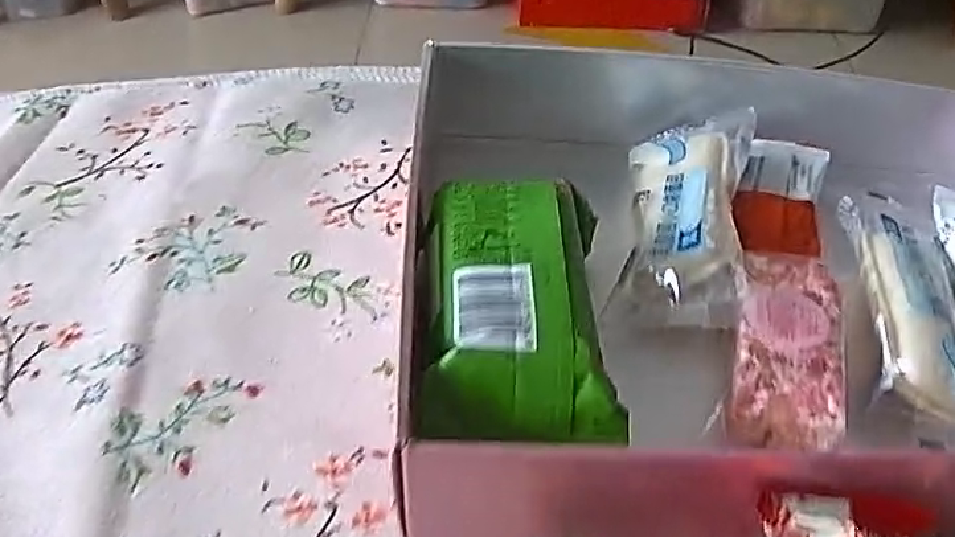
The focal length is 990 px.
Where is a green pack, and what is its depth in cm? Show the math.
Pixel: (513, 318)
Edges: (423, 309), (591, 313)
Size in the image = √((591 - 423)² + (313 - 309)²) = 168 px
True size ≈ 4.5 cm
Depth = focal length × true size / size in the image = 990 × 4.5 / 168 = 26.5 cm
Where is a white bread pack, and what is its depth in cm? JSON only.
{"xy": [688, 225], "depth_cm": 30.8}
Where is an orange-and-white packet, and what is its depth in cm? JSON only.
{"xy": [778, 205], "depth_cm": 34.6}
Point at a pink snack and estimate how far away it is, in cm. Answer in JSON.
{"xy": [791, 357], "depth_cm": 28.2}
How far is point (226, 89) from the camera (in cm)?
39.2
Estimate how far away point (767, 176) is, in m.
0.362
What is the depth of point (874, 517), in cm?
24.4
